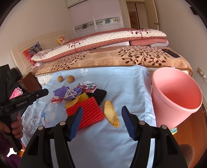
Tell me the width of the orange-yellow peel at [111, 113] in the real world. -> Something like 0.028 m.
